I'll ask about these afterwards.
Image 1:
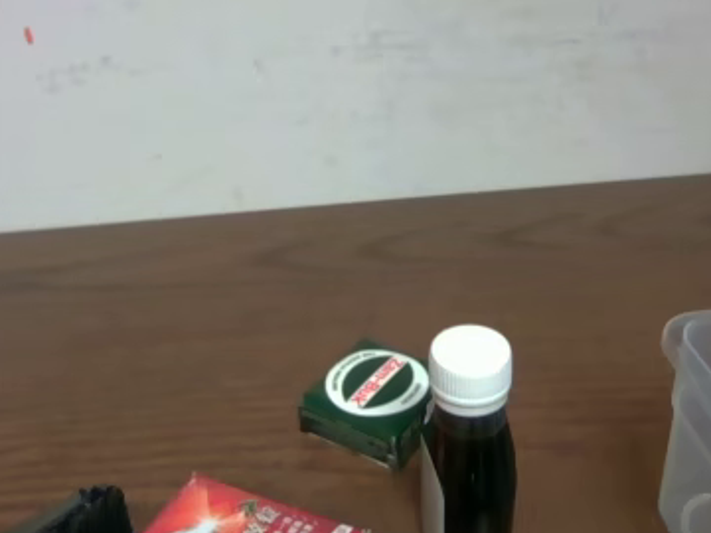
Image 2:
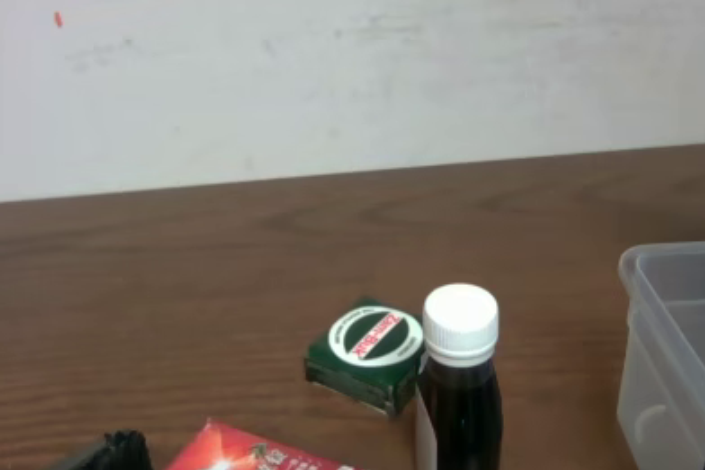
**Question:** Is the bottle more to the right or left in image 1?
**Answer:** right

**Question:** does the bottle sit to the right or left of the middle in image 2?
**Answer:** right

